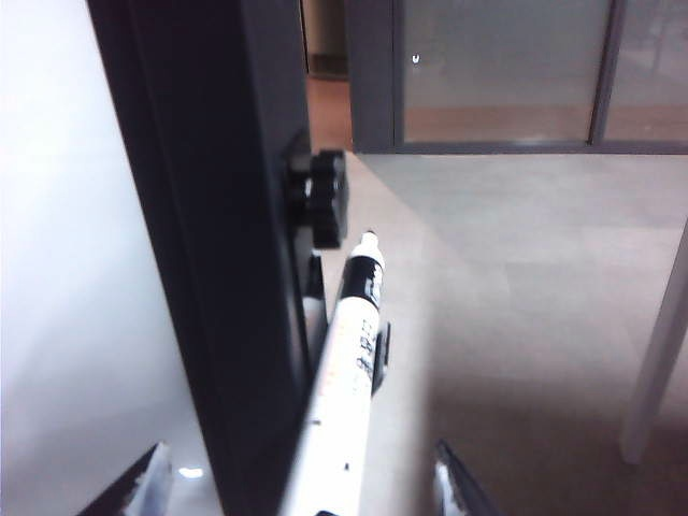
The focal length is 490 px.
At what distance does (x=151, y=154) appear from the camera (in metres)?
0.098

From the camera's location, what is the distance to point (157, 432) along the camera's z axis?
158 mm

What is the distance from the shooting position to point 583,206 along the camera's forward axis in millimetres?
2199

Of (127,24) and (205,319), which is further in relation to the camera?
(205,319)

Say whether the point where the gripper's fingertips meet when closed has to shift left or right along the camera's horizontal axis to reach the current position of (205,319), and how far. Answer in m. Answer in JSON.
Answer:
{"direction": "left", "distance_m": 0.025}

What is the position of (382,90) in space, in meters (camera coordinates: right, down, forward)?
(0.179, -0.928, 2.744)

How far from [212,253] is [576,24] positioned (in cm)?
283.7

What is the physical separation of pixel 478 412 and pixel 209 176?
4.062ft

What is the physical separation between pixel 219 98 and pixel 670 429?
1369 mm

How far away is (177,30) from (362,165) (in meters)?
2.779

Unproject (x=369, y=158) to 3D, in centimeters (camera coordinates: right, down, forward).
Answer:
(11.3, -58.3, 290.4)

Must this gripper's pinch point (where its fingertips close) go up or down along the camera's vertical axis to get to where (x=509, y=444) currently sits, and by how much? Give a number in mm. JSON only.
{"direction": "down", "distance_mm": 395}

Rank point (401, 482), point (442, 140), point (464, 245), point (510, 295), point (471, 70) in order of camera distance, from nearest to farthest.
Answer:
1. point (401, 482)
2. point (510, 295)
3. point (464, 245)
4. point (471, 70)
5. point (442, 140)

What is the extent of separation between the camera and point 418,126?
2.823 m

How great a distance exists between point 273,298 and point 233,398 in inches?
1.39

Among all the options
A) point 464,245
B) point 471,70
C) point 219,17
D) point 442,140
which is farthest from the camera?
point 442,140

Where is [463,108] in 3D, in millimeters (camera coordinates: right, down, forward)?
(632, -826, 2727)

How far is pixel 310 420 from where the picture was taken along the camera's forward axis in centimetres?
11.5

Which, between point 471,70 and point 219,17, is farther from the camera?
point 471,70

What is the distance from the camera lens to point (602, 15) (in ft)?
7.860

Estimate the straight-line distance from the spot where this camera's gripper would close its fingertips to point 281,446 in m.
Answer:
0.040

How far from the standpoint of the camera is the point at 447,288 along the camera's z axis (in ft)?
5.540

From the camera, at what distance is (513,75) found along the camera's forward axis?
2.597 meters

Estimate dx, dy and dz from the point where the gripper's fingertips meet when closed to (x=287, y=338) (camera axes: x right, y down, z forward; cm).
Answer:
(-0.6, -1.8, 1.8)

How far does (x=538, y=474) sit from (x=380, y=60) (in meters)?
2.232

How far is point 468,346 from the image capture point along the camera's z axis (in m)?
1.423

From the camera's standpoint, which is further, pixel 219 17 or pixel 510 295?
pixel 510 295
